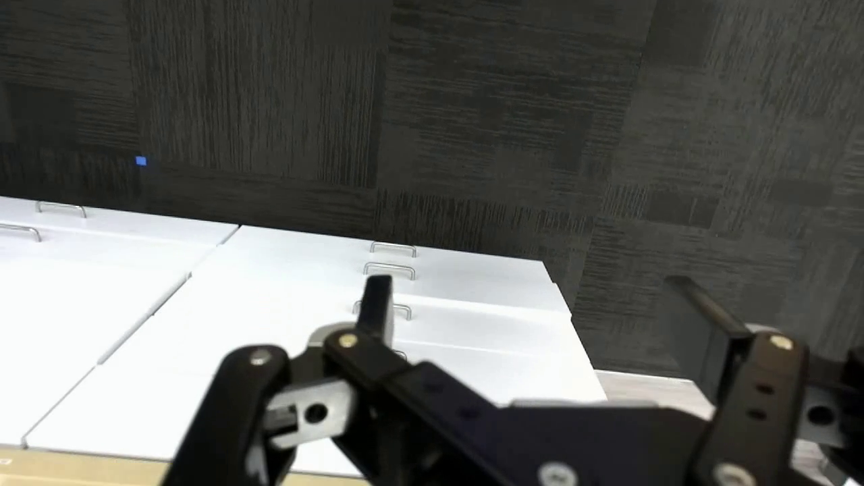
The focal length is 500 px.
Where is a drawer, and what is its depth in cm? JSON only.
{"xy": [295, 245], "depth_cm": 116.0}
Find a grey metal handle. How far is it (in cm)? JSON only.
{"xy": [40, 203], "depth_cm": 115.9}
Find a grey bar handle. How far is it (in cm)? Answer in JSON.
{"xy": [31, 230], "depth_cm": 101.1}
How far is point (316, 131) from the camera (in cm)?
124.7
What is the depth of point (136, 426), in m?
0.601
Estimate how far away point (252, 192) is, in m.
1.306
